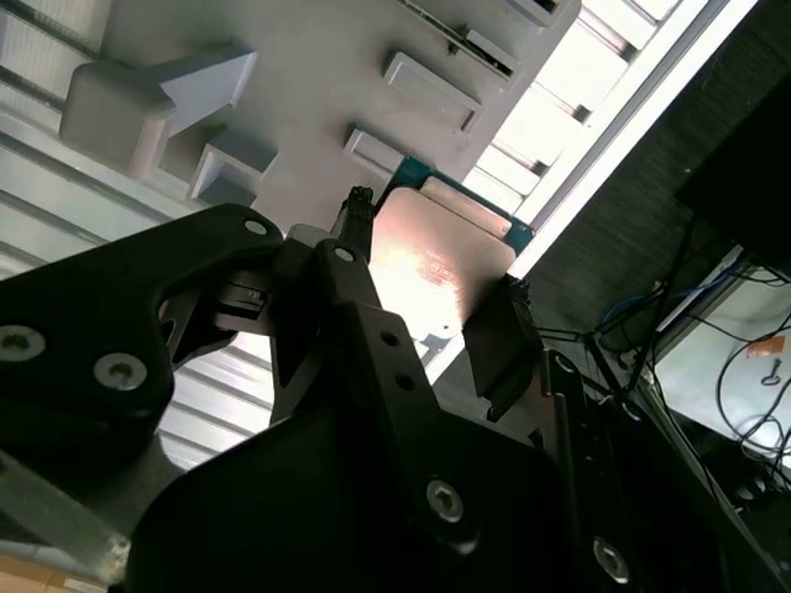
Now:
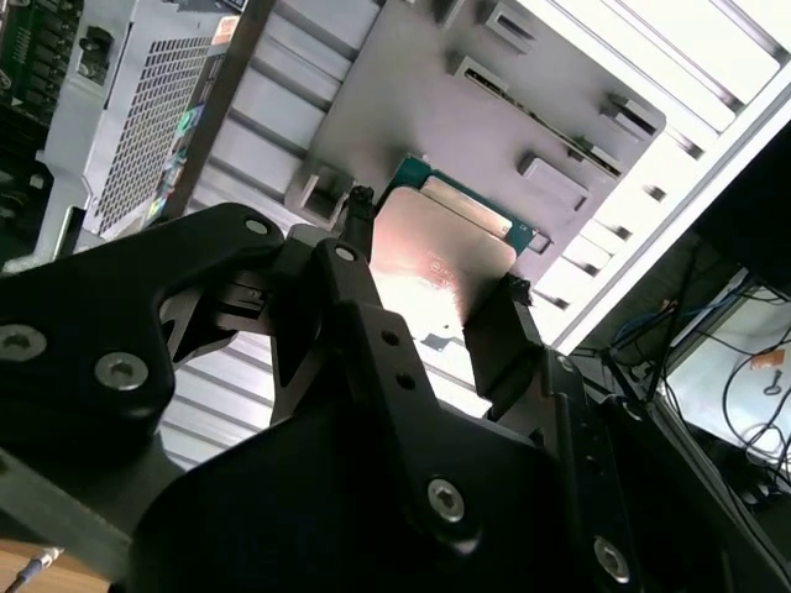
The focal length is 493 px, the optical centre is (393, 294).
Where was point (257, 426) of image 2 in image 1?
hidden
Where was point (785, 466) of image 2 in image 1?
[784, 460]
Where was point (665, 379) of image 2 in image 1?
[653, 367]
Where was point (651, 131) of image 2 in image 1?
[550, 7]
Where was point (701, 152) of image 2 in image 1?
[633, 55]
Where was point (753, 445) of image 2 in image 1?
[749, 438]
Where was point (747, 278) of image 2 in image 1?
[741, 256]
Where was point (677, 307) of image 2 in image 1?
[667, 288]
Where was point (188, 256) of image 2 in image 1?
on the gripper
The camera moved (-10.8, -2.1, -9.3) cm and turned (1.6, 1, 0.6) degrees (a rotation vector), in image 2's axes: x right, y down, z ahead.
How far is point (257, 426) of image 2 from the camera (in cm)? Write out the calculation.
In image 1: hidden, so can't triangulate
Depth by eye ≈ 50.9 cm
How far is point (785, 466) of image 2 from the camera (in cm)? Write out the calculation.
In image 1: (784, 460)
Lens distortion: small
Without the rotation = (784, 460) rotated by (-1.6, -1, -0.6) degrees = (776, 469)
Parallax in x = 776 − 785 = -9 px, too small to triangulate
Depth by eye ≈ 164.5 cm
